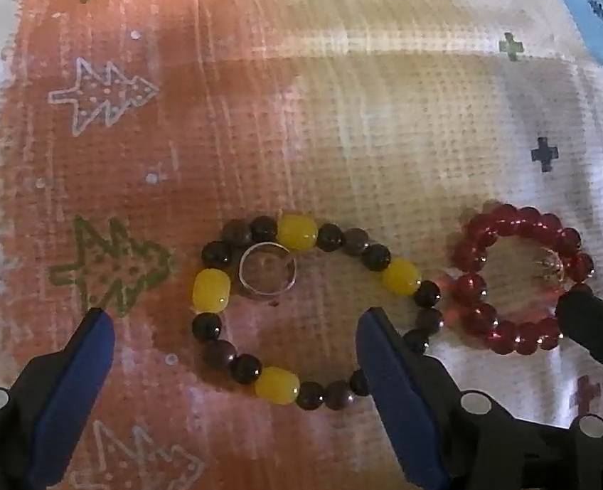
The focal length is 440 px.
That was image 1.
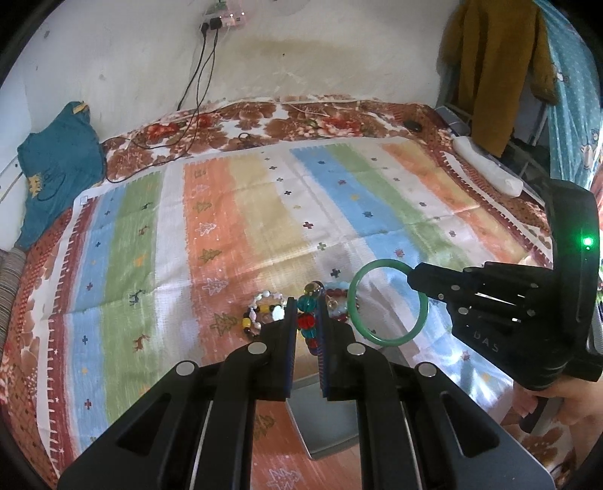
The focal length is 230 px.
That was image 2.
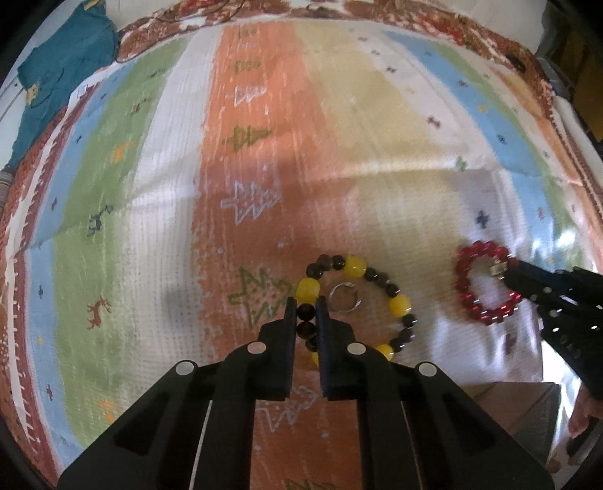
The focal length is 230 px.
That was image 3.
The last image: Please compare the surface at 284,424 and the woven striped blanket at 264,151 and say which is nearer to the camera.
The nearer to the camera, of the surface at 284,424 and the woven striped blanket at 264,151, is the surface at 284,424.
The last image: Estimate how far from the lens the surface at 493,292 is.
The camera is separated from the surface at 493,292 by 0.144 m.
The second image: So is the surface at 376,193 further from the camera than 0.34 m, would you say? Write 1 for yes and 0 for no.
1
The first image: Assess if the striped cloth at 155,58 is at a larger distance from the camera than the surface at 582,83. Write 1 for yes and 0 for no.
0
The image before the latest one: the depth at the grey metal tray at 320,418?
In camera coordinates, the grey metal tray at 320,418 has a depth of 0.228 m.
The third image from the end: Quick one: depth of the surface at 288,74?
Seen from the camera, the surface at 288,74 lies at a depth of 0.162 m.
